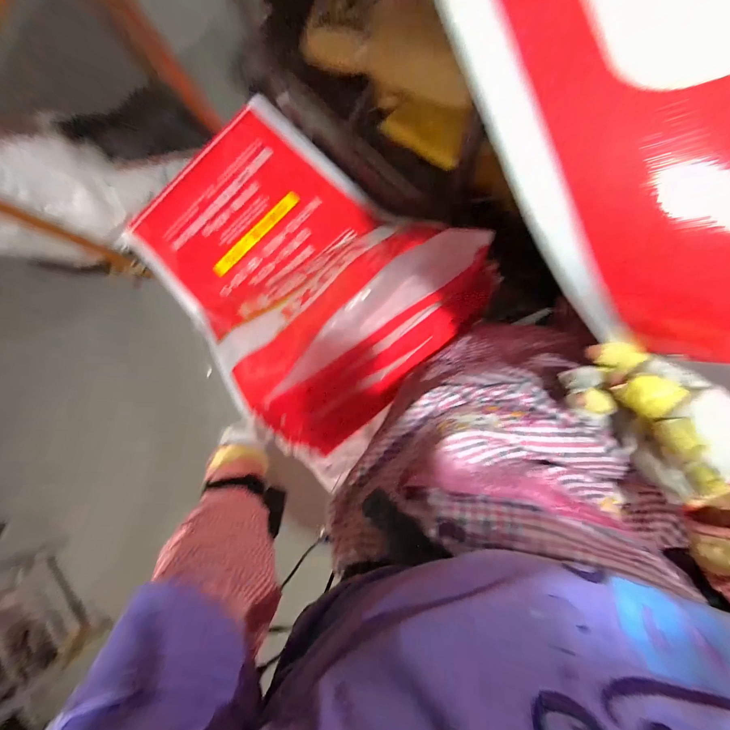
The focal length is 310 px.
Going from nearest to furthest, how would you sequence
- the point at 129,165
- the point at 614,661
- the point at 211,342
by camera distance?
the point at 614,661
the point at 211,342
the point at 129,165

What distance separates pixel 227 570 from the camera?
273mm

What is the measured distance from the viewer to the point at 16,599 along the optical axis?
1051mm

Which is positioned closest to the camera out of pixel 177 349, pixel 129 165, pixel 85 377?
pixel 129 165

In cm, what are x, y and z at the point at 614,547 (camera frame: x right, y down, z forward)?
(17.9, 13.1, 22.2)

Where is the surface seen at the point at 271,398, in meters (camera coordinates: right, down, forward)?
(-0.145, 0.052, 0.476)

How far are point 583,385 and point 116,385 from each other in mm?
1804

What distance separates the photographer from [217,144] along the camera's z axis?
906mm

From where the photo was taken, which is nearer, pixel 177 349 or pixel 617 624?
pixel 617 624

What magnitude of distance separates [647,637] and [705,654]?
0.019m

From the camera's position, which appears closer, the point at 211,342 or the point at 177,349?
the point at 211,342

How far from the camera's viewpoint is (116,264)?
3.380ft

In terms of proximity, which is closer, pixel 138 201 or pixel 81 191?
pixel 81 191

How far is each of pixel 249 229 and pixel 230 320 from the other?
30.3 centimetres

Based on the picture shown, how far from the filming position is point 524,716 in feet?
0.345

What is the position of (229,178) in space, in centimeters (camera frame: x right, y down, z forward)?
(-40.2, -55.1, 91.5)

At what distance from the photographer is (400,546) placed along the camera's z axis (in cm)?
25.6

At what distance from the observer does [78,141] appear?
84.6cm

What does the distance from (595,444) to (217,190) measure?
108.0cm

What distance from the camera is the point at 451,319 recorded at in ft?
2.058

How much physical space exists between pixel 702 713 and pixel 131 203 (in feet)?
4.424

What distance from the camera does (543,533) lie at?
0.219 m

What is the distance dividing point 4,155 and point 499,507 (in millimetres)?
1135
